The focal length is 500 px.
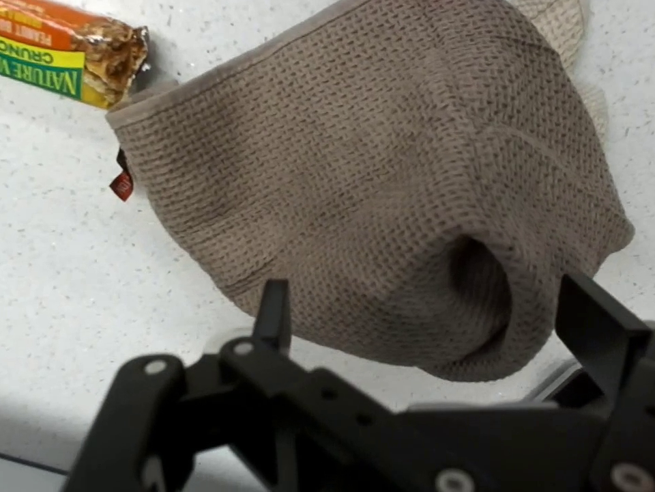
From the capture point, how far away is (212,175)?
256mm

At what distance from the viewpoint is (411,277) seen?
0.662ft

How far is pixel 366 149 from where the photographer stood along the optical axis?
0.237 m

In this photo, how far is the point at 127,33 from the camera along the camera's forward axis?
0.808 feet

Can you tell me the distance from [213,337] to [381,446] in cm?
31.1

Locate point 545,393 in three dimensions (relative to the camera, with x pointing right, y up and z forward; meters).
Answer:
(0.176, -0.119, 0.403)

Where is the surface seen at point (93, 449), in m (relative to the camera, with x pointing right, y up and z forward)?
(-0.039, -0.034, 0.084)

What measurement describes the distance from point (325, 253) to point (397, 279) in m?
0.042

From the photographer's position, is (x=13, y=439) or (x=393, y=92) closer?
(x=393, y=92)

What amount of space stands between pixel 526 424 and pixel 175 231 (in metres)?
0.213

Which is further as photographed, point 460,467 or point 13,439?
point 13,439

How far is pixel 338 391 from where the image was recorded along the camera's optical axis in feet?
0.298

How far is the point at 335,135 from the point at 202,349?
0.693 feet

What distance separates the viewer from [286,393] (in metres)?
0.093

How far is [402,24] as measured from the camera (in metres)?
0.244

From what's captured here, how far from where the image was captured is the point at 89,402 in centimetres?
41.1

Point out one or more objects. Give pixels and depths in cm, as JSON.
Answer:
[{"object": "towel", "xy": [353, 178], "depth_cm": 23.6}, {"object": "orange Nature Valley bar", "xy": [19, 48], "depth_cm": 24.3}]

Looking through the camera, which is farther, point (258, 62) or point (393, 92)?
point (258, 62)
